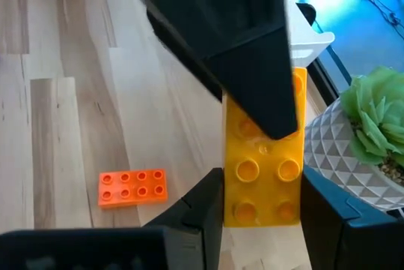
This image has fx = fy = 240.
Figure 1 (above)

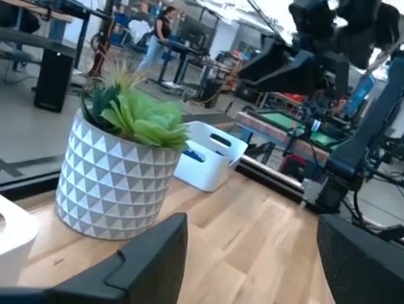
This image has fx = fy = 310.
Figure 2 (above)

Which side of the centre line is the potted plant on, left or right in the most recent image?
left
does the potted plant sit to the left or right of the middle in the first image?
right
